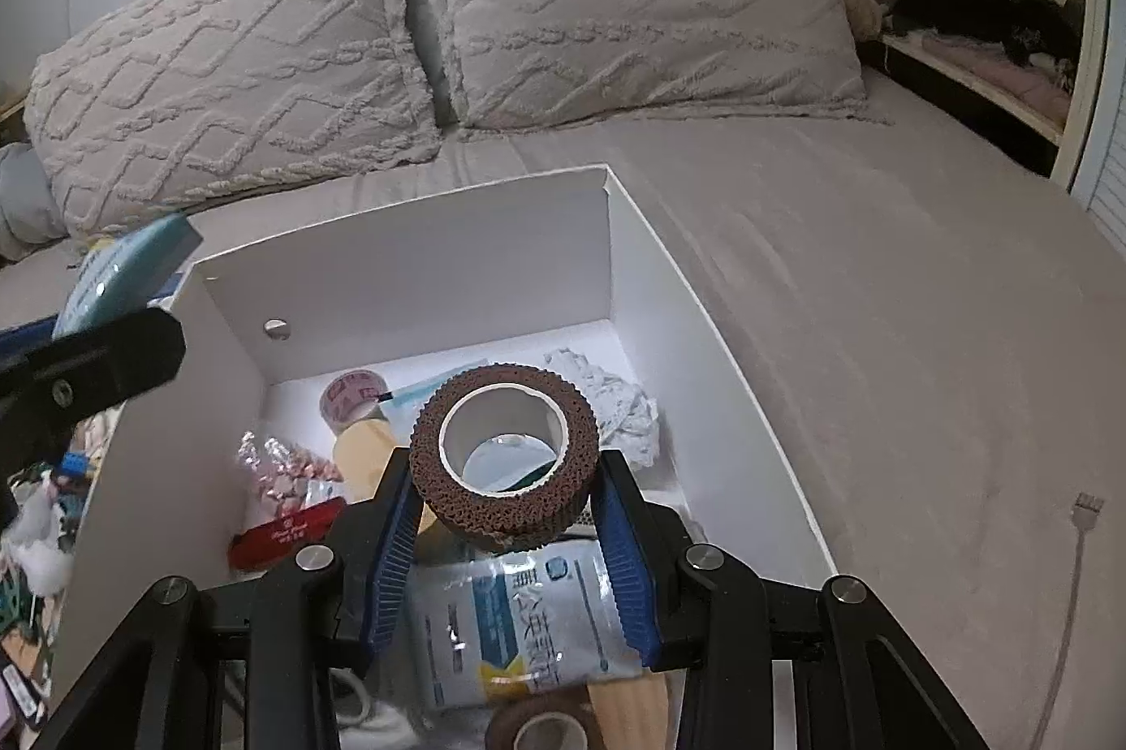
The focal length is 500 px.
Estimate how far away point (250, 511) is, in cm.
26.3
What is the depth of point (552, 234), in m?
0.288
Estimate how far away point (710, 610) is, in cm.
6.3
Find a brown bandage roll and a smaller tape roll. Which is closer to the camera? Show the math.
Brown bandage roll: pixel (479, 405), depth ≈ 11.9 cm
Smaller tape roll: pixel (542, 742), depth ≈ 14.3 cm
Comparison: 11.9 < 14.3
Closer to the camera: brown bandage roll
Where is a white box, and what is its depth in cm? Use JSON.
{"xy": [511, 269], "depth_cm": 30.2}
